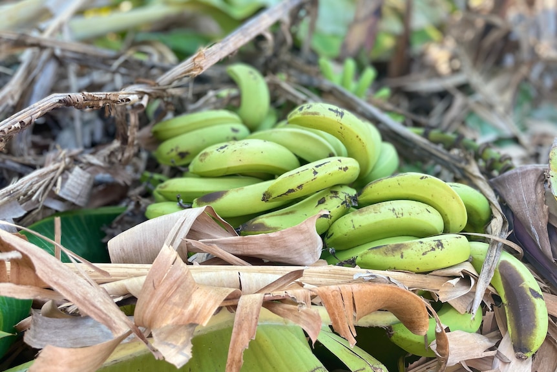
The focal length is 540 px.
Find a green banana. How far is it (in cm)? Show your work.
Location: (517, 299)
Opposite edges: (485, 242), (538, 347)
Span in pixels = √((538 - 485)² + (347 - 242)²) = 118 px
True span ≈ 13.0 cm
Depth = focal length · true span / span in pixels = 540 · 13.0 / 118 = 59.5 cm
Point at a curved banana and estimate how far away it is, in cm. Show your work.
Location: (384, 223)
Opposite edges: (327, 233), (439, 214)
Span in pixels = √((439 - 327)² + (233 - 214)²) = 114 px
True span ≈ 13.0 cm
Depth = focal length · true span / span in pixels = 540 · 13.0 / 114 = 61.6 cm
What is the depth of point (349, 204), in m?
0.639
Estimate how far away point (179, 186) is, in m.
0.687
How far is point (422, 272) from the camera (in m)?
0.612
